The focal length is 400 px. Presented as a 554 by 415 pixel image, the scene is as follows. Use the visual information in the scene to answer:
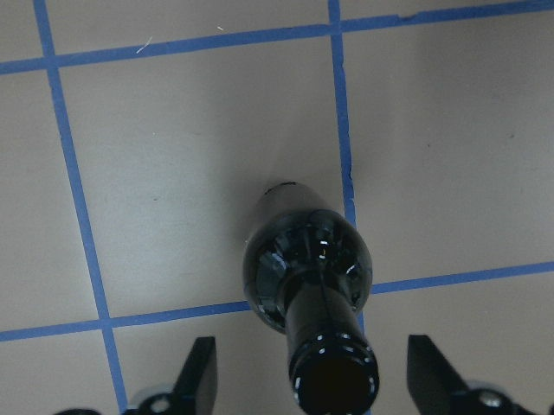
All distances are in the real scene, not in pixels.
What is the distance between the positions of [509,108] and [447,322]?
211mm

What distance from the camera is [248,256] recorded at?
0.214 m

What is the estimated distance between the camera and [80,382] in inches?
15.58

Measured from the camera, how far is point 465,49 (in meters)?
0.349

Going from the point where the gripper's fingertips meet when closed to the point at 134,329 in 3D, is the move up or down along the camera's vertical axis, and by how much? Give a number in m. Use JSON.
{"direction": "down", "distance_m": 0.059}

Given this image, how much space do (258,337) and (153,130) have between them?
0.219 metres

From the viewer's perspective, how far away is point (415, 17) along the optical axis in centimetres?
34.3

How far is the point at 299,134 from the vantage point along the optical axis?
1.173 ft

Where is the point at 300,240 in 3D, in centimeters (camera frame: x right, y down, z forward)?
(1.1, 1.6, 20.5)

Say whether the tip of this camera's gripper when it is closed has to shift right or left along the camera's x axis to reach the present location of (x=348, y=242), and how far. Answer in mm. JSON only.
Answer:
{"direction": "right", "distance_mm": 24}

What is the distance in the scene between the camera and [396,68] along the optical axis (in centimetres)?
35.0

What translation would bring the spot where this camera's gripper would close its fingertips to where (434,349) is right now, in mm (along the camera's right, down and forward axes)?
(40, -9, -23)

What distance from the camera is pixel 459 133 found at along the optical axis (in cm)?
36.3

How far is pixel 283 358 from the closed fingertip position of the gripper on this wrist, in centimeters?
25.6

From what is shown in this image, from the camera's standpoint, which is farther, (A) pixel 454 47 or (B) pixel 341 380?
(A) pixel 454 47

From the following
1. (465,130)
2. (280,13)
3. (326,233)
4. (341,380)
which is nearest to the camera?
(341,380)

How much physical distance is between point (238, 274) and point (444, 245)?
198 mm

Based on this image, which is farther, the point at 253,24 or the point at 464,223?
the point at 464,223

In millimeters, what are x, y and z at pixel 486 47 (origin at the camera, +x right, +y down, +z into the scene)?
(181, -142, 350)

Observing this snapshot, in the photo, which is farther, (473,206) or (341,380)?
(473,206)

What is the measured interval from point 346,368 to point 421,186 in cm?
28.0

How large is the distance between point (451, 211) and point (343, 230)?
0.675ft

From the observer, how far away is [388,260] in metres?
0.384

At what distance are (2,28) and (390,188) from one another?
0.360 meters

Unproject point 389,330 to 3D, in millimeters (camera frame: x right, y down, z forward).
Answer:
(109, 121, 399)

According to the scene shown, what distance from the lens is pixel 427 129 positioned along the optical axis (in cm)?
36.1

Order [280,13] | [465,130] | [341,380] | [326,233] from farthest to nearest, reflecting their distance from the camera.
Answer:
[465,130] > [280,13] > [326,233] > [341,380]
